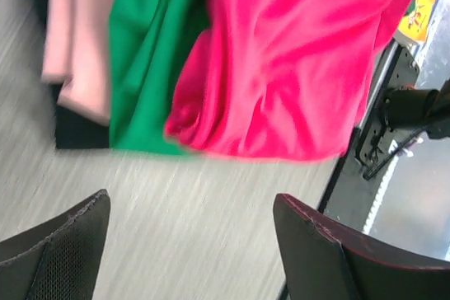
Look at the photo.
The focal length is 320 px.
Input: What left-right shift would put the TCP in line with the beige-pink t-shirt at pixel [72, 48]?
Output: 3.0 in to the left
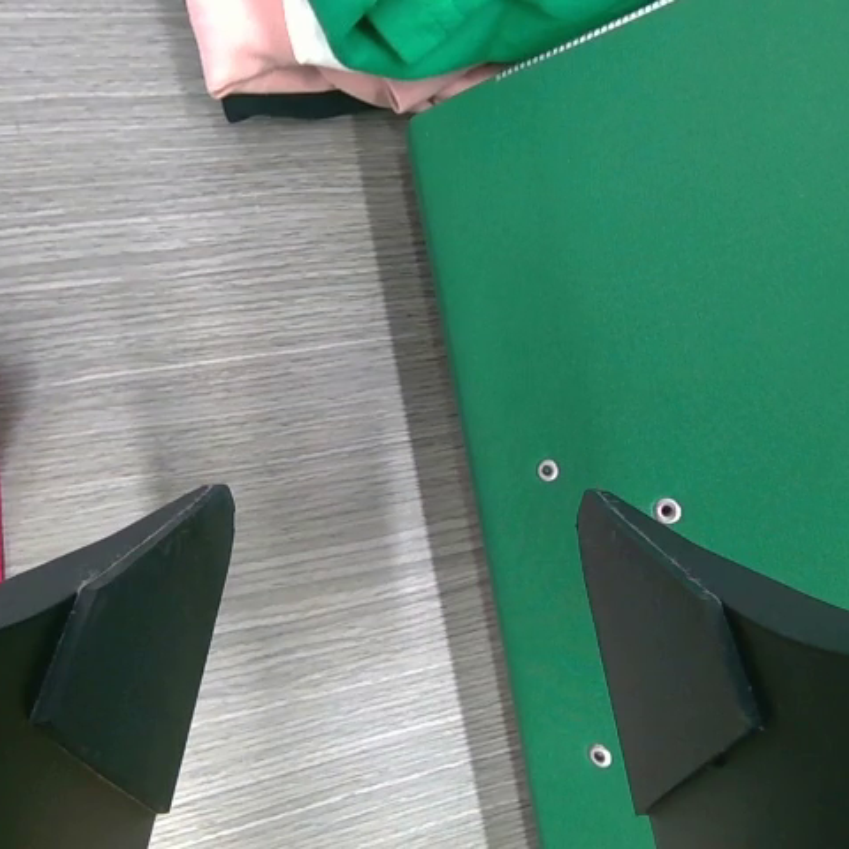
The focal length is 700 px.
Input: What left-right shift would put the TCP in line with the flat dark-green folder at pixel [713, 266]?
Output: 3.0 in to the right
